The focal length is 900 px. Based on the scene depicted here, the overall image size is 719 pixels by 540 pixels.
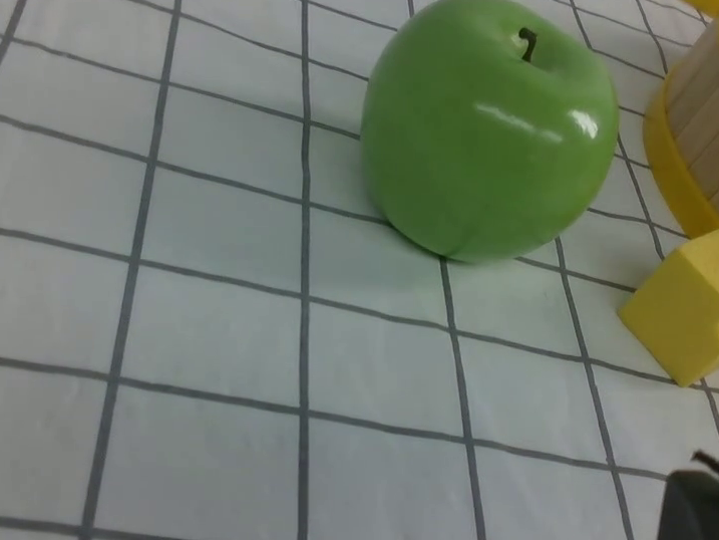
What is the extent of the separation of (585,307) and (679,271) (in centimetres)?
3.3

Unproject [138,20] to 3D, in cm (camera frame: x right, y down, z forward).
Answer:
(-7.2, -8.2, 30.5)

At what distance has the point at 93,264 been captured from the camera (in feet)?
0.759

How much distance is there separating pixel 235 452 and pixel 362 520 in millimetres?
34

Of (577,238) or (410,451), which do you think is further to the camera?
(577,238)

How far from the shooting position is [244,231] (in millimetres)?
260

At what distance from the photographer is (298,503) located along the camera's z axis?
0.209m

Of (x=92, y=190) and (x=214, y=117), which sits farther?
(x=214, y=117)

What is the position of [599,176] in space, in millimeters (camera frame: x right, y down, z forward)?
(70, -27, 264)

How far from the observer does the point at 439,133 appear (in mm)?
249

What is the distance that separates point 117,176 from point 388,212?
0.080m

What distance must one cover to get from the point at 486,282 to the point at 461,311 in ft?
0.063

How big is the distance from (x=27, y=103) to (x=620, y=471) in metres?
0.197

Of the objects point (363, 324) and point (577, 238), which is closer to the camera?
point (363, 324)

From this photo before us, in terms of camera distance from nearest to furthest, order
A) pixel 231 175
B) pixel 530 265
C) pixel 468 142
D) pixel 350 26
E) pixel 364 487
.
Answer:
pixel 364 487 → pixel 468 142 → pixel 231 175 → pixel 530 265 → pixel 350 26

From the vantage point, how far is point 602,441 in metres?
0.261

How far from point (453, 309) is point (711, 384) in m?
0.096

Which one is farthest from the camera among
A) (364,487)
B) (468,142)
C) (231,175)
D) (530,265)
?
(530,265)

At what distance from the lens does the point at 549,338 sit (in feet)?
0.925

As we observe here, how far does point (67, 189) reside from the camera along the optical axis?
0.802ft

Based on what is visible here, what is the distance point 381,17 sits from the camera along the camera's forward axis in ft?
1.213

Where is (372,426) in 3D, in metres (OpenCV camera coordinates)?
(0.003, 0.040, 0.232)

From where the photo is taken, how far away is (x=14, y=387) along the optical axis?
0.200 meters
